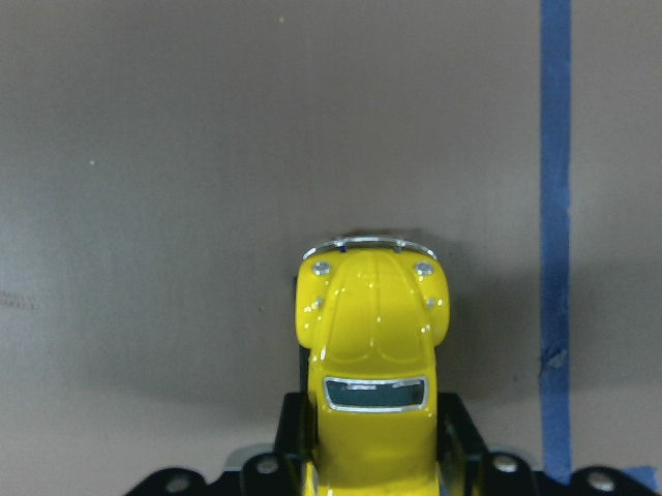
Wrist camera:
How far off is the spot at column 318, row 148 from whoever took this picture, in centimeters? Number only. 15.7
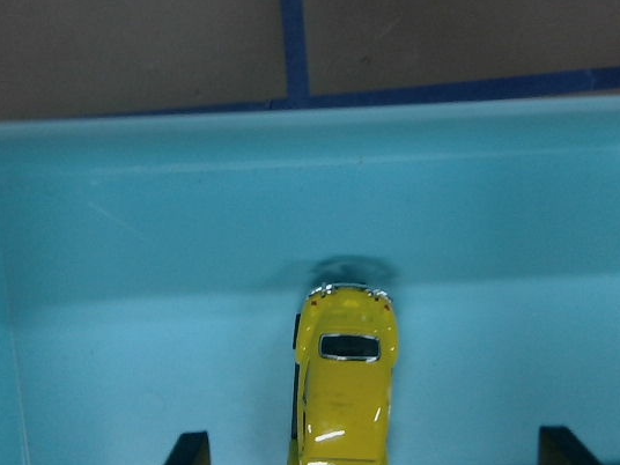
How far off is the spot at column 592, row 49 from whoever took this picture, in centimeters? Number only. 24.2
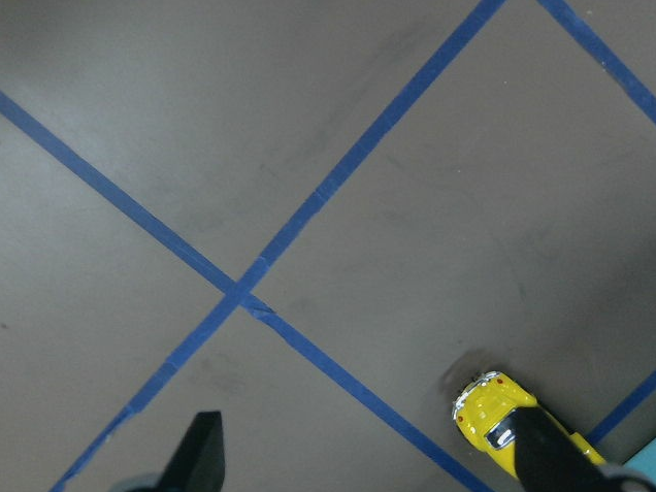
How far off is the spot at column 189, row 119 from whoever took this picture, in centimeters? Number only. 26.9
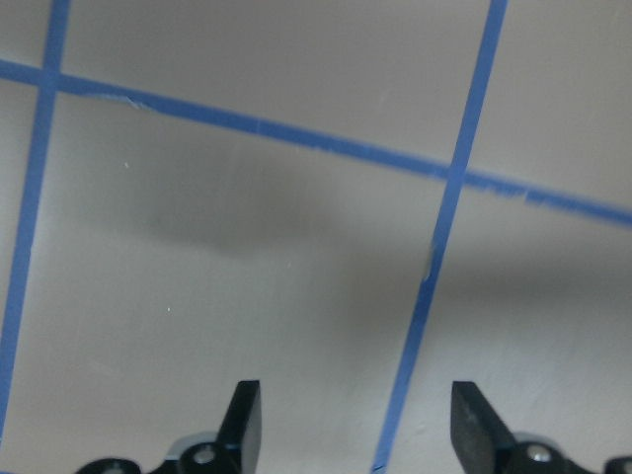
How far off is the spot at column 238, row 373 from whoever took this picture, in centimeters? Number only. 31.3
